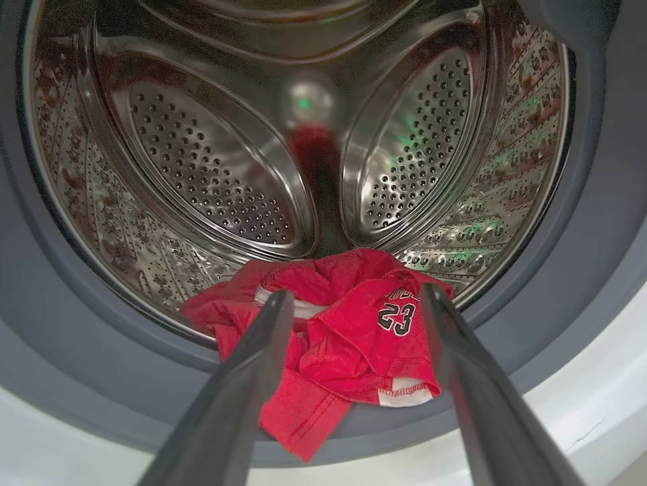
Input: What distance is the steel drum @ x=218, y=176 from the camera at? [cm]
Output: 43.5
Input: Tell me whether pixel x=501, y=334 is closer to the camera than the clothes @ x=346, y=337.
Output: yes
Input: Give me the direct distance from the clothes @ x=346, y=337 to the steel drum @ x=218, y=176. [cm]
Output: 28.5
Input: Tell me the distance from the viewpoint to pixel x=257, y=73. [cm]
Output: 39.8
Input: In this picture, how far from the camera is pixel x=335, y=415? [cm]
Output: 21.1
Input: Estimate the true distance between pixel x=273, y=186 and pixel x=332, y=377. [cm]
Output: 29.9
